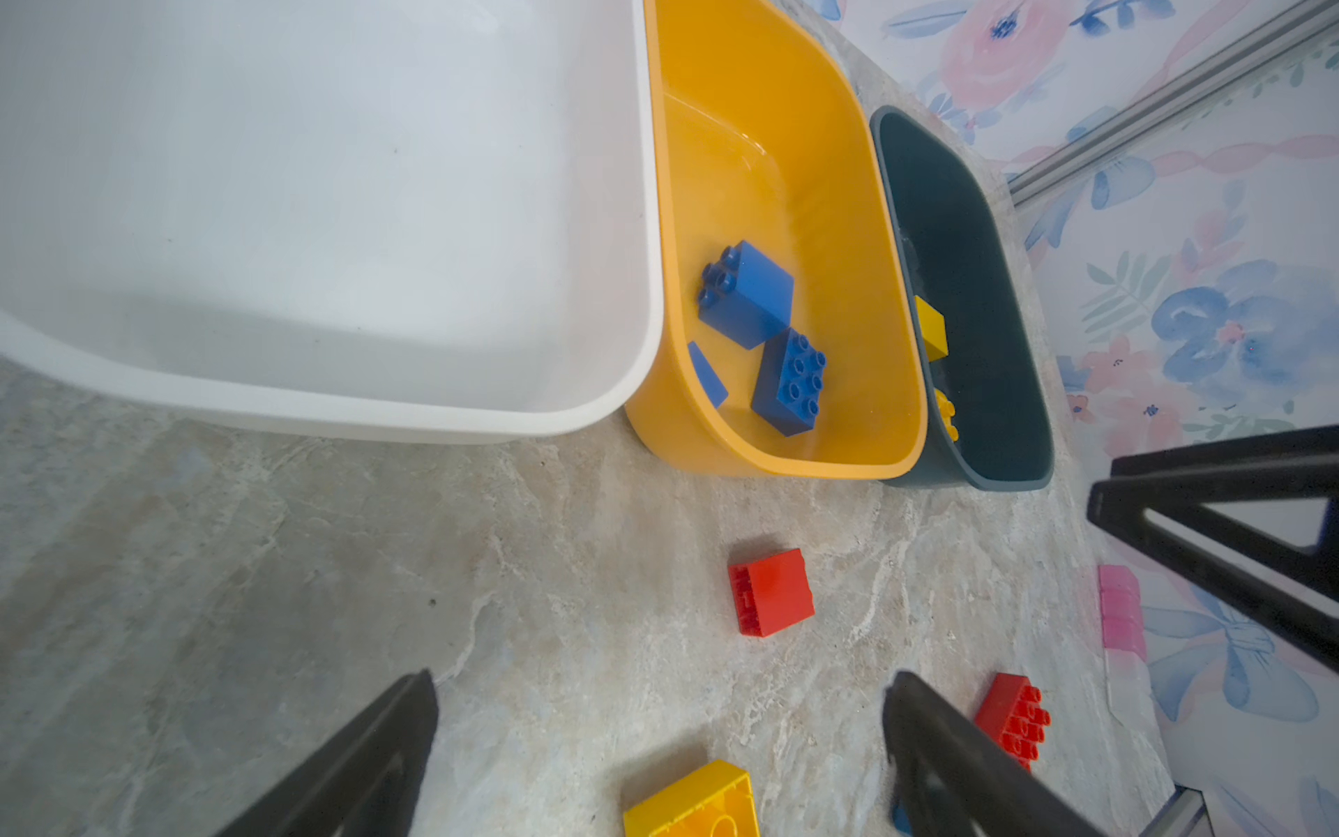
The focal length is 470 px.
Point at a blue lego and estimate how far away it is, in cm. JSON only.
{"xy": [746, 294], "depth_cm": 23.6}
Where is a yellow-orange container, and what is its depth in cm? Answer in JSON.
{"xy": [764, 149], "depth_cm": 32.1}
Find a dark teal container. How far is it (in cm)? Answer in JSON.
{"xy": [955, 268], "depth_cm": 39.0}
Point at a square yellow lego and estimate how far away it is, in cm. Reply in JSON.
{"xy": [704, 806], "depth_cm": 17.5}
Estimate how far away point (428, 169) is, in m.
0.193
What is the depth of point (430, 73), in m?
0.204
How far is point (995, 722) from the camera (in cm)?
30.6
